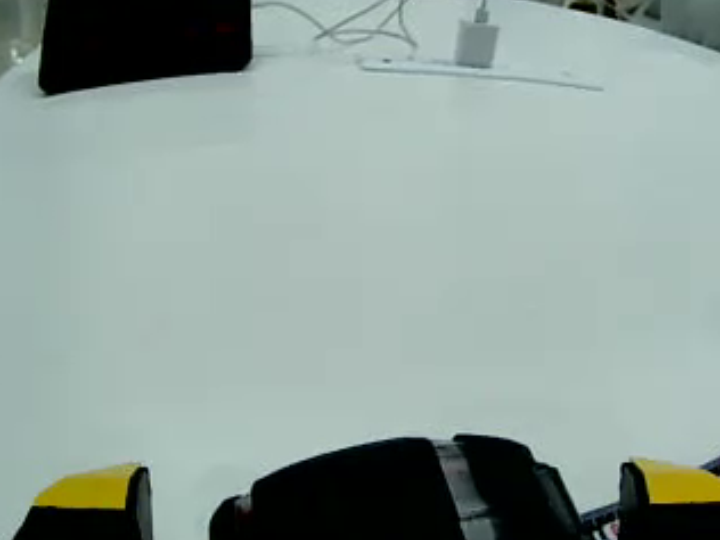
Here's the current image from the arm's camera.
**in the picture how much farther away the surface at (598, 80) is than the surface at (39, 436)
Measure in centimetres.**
38

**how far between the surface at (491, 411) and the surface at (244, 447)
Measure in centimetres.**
10

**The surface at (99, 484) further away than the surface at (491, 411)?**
no

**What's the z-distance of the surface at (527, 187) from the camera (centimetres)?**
31

